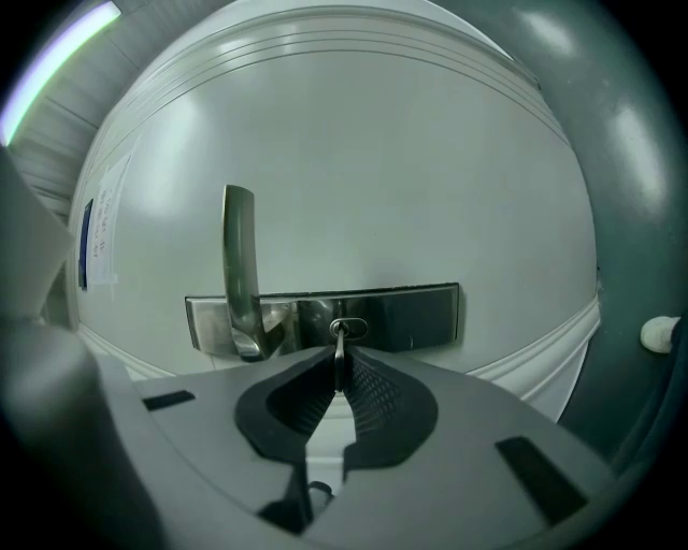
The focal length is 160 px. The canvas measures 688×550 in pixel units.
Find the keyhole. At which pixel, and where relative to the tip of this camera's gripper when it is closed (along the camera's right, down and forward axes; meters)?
[346,327], offset (0.009, 0.001, 0.047)

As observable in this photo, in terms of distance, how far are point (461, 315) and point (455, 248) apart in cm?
8.4

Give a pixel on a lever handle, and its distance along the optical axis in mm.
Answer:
(239, 268), 100 mm

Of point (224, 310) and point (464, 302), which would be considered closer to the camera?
point (224, 310)

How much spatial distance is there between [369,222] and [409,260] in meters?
0.059

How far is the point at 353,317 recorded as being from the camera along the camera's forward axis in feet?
0.503

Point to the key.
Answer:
(339, 352)

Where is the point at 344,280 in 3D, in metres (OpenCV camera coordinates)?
(0.000, 0.009, 0.166)

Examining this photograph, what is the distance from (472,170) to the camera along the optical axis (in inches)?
6.75

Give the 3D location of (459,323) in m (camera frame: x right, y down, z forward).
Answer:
(0.146, 0.066, 0.176)

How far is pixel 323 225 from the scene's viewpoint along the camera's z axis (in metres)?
0.165

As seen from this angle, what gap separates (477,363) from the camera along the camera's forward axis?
180mm

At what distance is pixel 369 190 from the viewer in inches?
6.55

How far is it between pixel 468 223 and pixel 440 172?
0.075m

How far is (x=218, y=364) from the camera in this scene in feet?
0.520

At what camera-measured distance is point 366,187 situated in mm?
166

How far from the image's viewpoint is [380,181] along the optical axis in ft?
0.547

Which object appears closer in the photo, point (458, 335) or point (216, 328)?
point (216, 328)

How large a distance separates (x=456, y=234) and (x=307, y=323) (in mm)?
197

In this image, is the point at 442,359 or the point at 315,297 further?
the point at 442,359
